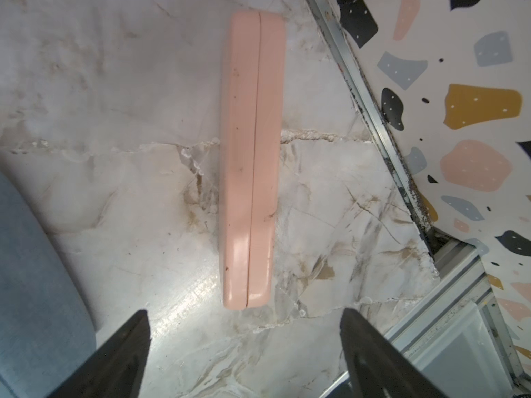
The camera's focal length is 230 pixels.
How far must you still advance to be level with the pink case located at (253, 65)? 7cm.
Report the horizontal and vertical correction that brings the gripper in line with the pink case. Right by 0cm, up by 9cm.
